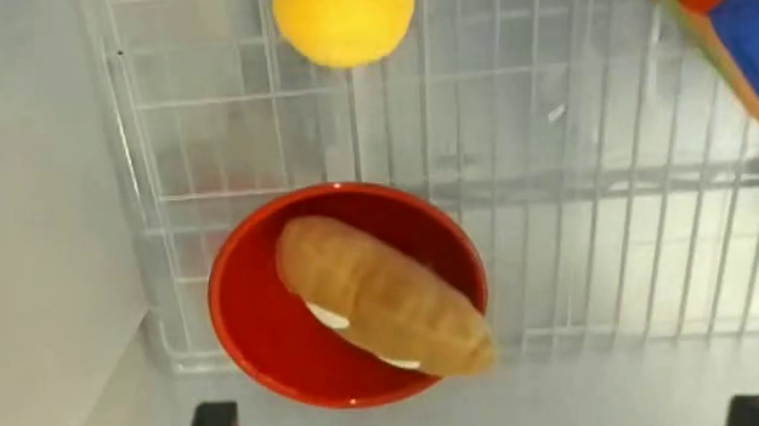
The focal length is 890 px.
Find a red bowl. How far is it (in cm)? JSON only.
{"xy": [284, 347], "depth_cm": 55.6}
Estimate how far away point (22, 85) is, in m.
0.415
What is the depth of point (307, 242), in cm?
51.6
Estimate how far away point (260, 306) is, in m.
0.554
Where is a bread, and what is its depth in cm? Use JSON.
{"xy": [377, 296], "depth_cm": 49.2}
